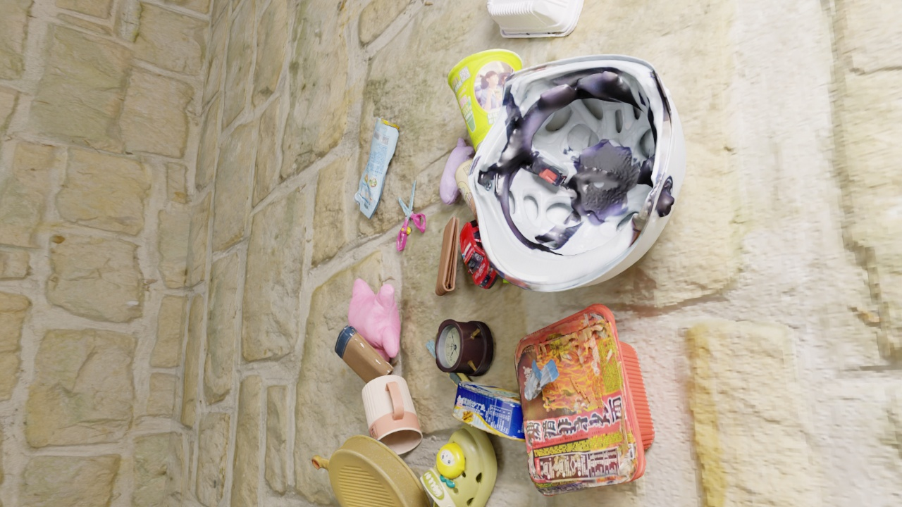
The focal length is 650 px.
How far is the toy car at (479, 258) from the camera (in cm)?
94.0
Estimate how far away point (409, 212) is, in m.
1.159
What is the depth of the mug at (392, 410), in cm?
105.6
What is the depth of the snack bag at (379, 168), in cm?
128.5
